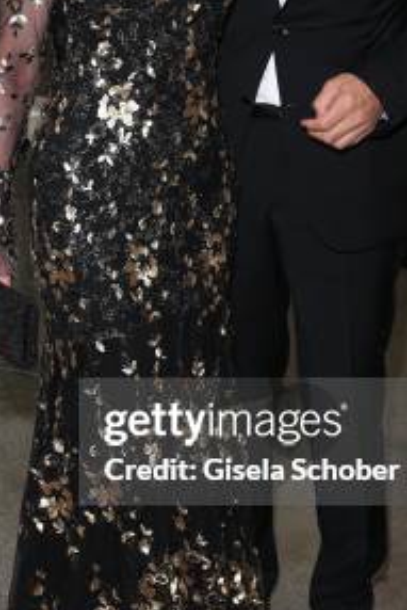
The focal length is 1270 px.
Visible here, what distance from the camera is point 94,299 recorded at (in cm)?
246

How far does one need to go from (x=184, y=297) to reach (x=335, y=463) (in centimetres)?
67

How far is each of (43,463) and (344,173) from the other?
86 cm

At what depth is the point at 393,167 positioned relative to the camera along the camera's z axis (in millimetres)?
2712

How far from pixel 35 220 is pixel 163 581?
77 centimetres

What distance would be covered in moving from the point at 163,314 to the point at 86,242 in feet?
0.71

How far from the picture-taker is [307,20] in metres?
2.57

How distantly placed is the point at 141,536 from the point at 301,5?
1.11m

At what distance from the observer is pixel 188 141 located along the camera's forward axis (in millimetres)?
2436

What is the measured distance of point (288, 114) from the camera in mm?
2636

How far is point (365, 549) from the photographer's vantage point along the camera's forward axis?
2.90 m

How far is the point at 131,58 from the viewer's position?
231cm

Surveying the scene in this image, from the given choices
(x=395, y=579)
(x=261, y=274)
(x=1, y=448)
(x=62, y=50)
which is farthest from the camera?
(x=1, y=448)

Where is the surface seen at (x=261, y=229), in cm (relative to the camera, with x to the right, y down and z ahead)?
(13, -16, 276)

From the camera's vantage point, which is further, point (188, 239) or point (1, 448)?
point (1, 448)

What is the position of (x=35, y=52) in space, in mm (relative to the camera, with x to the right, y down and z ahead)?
(-308, -462, 2296)

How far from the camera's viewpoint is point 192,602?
2638 millimetres

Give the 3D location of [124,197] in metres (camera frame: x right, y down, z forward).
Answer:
(-0.15, -0.20, 2.40)

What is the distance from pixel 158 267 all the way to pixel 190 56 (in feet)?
1.35

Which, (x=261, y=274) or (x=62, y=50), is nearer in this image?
(x=62, y=50)

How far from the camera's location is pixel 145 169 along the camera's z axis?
2.40m

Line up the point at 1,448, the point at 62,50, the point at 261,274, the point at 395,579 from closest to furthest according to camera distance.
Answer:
the point at 62,50
the point at 261,274
the point at 395,579
the point at 1,448

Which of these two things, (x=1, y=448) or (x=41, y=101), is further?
(x=1, y=448)
